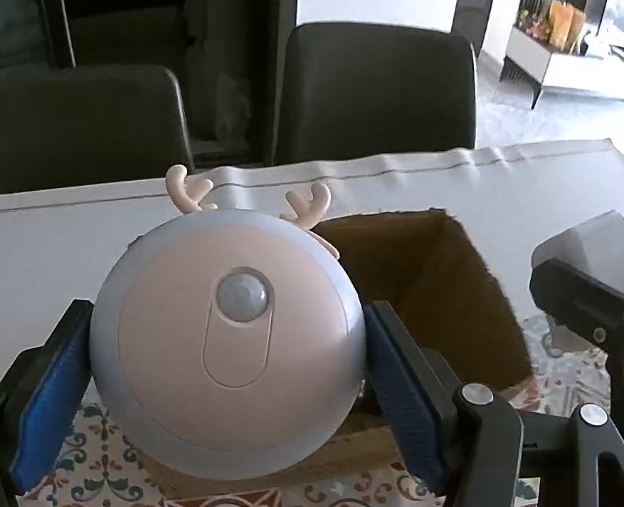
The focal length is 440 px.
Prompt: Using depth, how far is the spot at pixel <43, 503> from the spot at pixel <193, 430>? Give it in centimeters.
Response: Approximately 30.9 cm.

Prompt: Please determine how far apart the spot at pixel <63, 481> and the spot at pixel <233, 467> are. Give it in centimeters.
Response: Approximately 30.0 cm.

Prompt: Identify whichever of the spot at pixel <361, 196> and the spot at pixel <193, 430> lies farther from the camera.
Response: The spot at pixel <361, 196>.

